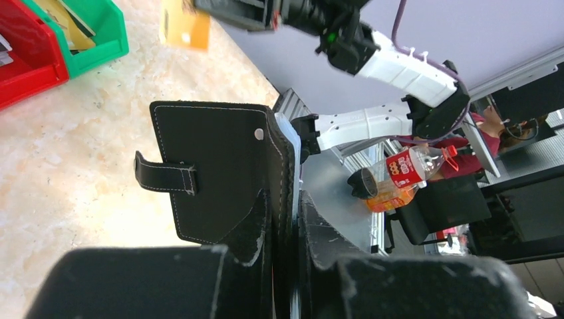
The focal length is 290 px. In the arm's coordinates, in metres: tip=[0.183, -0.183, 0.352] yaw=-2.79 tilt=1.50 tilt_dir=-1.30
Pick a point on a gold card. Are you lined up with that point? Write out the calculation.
Gold card: at (185, 22)
Where the gripper would land if lowered straight down: (95, 286)
Error right in the picture ≈ -0.054 m (as if seen from straight overhead; perspective puts the point's pixel right of the landing spot)
Error up in the picture ≈ 0.220 m
Picture right, in the arm's axes = (cos(yaw), sin(yaw)) = (cos(-2.79), sin(-2.79)) = (-0.939, -0.344)
Picture up, in the arm's axes = (-sin(yaw), cos(yaw)) = (0.344, -0.939)
Move = error right × picture right + error up × picture up = -0.054 × (-0.939, -0.344) + 0.220 × (0.344, -0.939) = (0.126, -0.188) m
New position = tip + move = (0.183, -0.183) + (0.126, -0.188) = (0.309, -0.371) m
Distance to move = √(0.126² + (-0.188)²) = 0.226 m
Lined up (within 0.02 m)? 0.226 ≥ 0.02, so no
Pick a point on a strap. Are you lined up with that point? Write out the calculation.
Strap: at (161, 177)
Where the gripper would land if lowered straight down: (95, 286)
Error right in the picture ≈ -0.041 m (as if seen from straight overhead; perspective puts the point's pixel right of the landing spot)
Error up in the picture ≈ 0.026 m
Picture right, in the arm's axes = (cos(yaw), sin(yaw)) = (cos(-2.79), sin(-2.79)) = (-0.939, -0.344)
Picture up, in the arm's axes = (-sin(yaw), cos(yaw)) = (0.344, -0.939)
Move = error right × picture right + error up × picture up = -0.041 × (-0.939, -0.344) + 0.026 × (0.344, -0.939) = (0.047, -0.010) m
New position = tip + move = (0.183, -0.183) + (0.047, -0.010) = (0.230, -0.193) m
Distance to move = √(0.047² + (-0.010)²) = 0.048 m
Lined up (within 0.02 m)? 0.048 ≥ 0.02, so no
